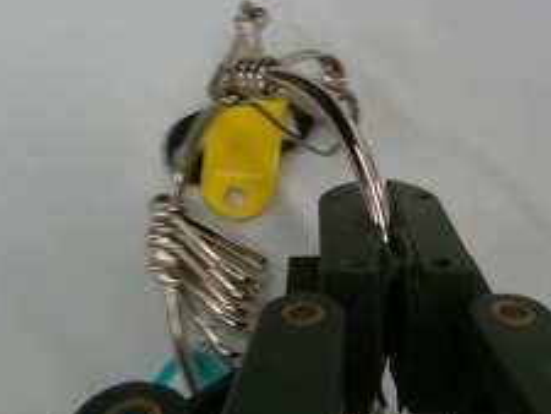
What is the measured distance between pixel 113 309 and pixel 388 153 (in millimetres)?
93

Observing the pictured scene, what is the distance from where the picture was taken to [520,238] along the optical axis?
0.146 m

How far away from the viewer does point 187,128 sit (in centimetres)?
16.2

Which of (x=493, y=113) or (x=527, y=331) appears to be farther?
(x=493, y=113)

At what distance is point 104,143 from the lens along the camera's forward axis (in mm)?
171

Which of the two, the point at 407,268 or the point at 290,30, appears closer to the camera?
the point at 407,268

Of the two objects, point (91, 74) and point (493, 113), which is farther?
point (91, 74)

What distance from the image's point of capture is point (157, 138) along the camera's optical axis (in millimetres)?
168

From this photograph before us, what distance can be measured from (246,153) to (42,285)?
7.4 centimetres

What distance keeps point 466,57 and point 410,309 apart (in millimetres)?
105

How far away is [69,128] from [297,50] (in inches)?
2.97

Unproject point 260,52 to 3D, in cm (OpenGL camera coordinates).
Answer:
(-0.4, 4.8, -16.5)

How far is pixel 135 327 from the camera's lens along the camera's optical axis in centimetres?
16.1

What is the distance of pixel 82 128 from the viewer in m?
0.173

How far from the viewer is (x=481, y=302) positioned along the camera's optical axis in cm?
7.2

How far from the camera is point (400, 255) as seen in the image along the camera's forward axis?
89mm

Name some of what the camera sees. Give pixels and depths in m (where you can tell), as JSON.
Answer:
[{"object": "large wire ring", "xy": [358, 143]}, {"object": "yellow tag", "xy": [241, 160], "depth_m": 0.154}]

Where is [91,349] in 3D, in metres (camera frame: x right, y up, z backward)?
(-0.053, -0.041, -0.162)
